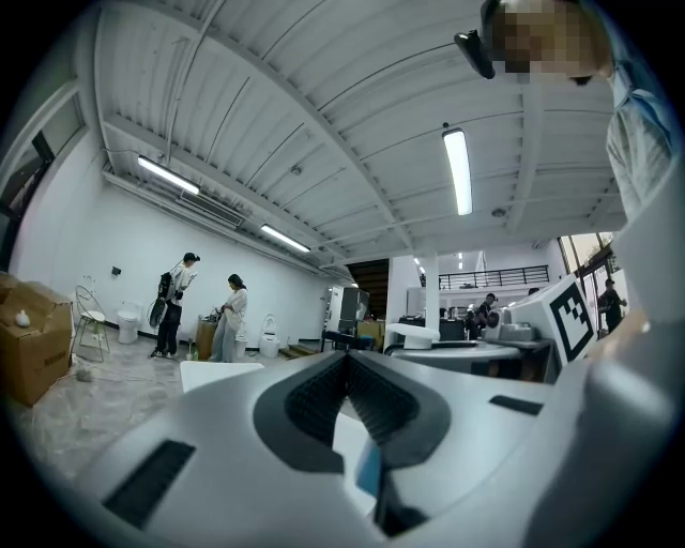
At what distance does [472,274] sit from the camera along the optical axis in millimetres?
6984

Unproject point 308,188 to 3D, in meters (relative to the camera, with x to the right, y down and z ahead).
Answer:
(-0.509, -1.253, 2.190)

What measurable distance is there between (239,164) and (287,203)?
990 mm

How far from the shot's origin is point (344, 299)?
4.089 metres

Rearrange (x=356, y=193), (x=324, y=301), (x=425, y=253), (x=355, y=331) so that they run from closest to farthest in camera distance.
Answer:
(x=356, y=193) → (x=425, y=253) → (x=355, y=331) → (x=324, y=301)

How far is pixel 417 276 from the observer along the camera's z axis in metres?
5.410

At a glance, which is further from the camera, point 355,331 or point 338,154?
point 355,331

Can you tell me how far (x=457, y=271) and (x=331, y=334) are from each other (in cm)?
779.4

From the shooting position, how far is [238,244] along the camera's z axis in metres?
3.411

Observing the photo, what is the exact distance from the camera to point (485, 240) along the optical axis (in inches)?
94.56

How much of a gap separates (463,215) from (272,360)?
461.3cm

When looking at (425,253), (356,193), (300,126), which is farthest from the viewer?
(425,253)

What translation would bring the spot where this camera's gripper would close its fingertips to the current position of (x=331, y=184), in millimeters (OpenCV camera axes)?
(-177, -1301, 1971)

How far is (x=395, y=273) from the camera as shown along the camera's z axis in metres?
3.643

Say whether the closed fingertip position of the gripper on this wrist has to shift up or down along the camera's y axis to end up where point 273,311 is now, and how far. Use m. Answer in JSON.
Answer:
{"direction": "down", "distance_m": 0.953}

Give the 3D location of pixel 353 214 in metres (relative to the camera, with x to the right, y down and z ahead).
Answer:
(0.178, -1.020, 2.675)

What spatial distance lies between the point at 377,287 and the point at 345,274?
1.213 m

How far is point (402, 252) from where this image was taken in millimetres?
3255

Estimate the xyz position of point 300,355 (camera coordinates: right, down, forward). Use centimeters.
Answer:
(-101.8, 194.0, 350.6)

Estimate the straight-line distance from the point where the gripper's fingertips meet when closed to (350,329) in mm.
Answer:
3485

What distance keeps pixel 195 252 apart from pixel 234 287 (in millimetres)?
1437

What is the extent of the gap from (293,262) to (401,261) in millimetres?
2889

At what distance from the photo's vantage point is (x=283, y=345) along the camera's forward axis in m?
4.079

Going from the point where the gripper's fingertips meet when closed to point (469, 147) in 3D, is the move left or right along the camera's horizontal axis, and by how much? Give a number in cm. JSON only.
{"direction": "right", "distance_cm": 131.1}

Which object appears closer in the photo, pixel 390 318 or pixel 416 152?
pixel 416 152

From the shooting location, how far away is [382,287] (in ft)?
15.022

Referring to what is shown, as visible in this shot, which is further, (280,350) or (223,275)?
(280,350)
